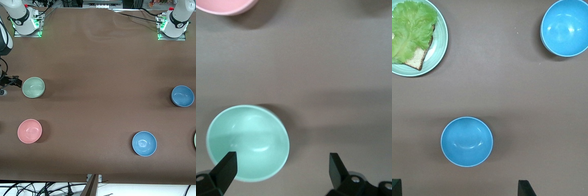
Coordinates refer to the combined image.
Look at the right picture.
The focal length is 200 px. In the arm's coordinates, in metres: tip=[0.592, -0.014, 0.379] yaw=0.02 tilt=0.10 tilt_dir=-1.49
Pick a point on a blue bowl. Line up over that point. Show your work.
Blue bowl: pixel (467, 141)
Where the gripper would land: (468, 106)
Error right in the picture ≈ -0.006 m
Error up in the picture ≈ -0.096 m
Picture right, in the arm's axes = (cos(yaw), sin(yaw)) = (cos(0.02), sin(0.02)) = (1.000, 0.020)
Picture up, in the arm's axes = (-sin(yaw), cos(yaw)) = (-0.020, 1.000)
Move = error right × picture right + error up × picture up = -0.006 × (1.000, 0.020) + (-0.096) × (-0.020, 1.000) = (-0.004, -0.096) m
Target = tip + move = (0.592, -0.014) + (-0.004, -0.096) = (0.588, -0.110) m
Distance to move = √((-0.004)² + (-0.096)²) = 0.096 m
Lined up already (within 0.02 m)? 0.096 ≥ 0.02, so no
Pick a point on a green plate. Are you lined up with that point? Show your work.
Green plate: pixel (438, 44)
Where the gripper would land: (468, 106)
Error right in the picture ≈ -0.072 m
Error up in the picture ≈ 0.166 m
Picture right, in the arm's axes = (cos(yaw), sin(yaw)) = (cos(0.02), sin(0.02)) = (1.000, 0.020)
Picture up, in the arm's axes = (-sin(yaw), cos(yaw)) = (-0.020, 1.000)
Move = error right × picture right + error up × picture up = -0.072 × (1.000, 0.020) + 0.166 × (-0.020, 1.000) = (-0.075, 0.165) m
Target = tip + move = (0.592, -0.014) + (-0.075, 0.165) = (0.517, 0.151) m
Distance to move = √((-0.075)² + 0.165²) = 0.181 m
Lined up (within 0.02 m)? 0.181 ≥ 0.02, so no
